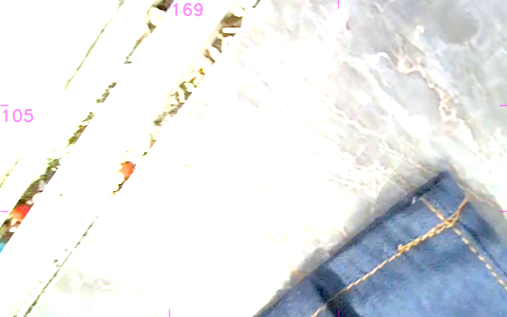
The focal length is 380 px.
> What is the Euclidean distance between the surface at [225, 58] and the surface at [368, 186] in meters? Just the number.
0.073
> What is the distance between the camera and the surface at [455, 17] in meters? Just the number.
0.132
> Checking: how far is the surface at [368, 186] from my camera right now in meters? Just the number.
0.149
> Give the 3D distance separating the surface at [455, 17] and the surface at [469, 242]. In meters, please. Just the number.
0.080
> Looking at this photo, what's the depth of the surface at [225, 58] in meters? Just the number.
0.155
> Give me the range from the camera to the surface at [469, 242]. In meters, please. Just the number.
0.133
